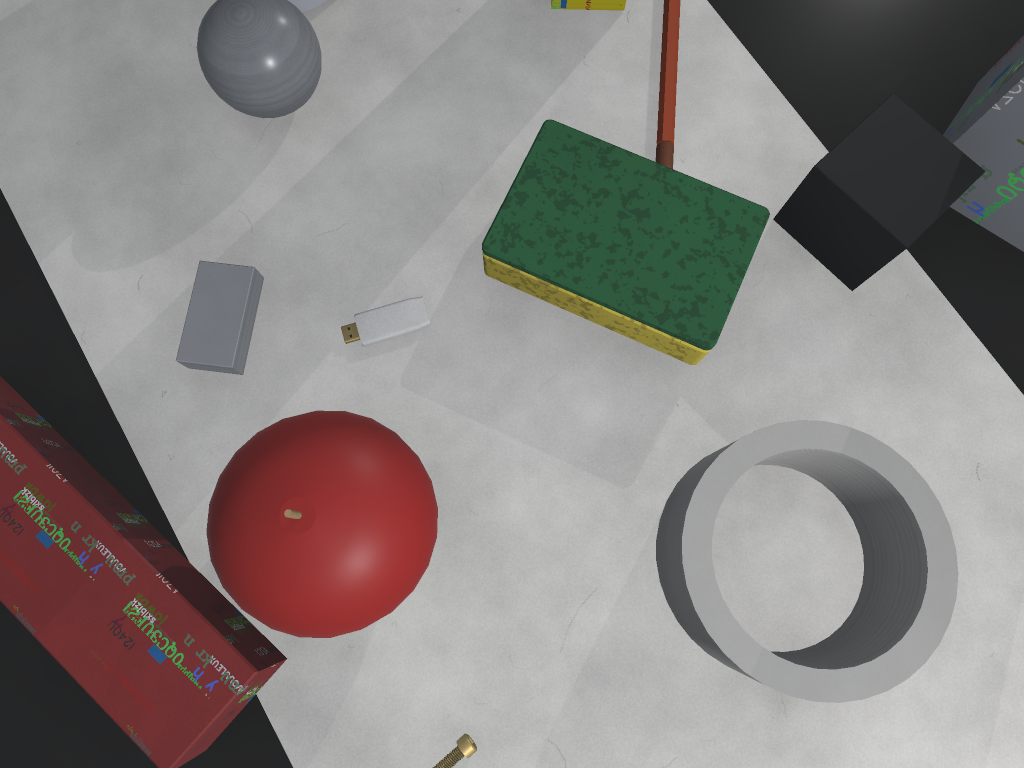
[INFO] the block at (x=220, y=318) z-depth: 0.315 m
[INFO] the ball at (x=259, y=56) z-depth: 0.307 m
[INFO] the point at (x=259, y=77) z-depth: 0.311 m
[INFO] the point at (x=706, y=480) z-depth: 0.265 m
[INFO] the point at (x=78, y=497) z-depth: 0.275 m
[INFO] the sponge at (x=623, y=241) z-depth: 0.305 m
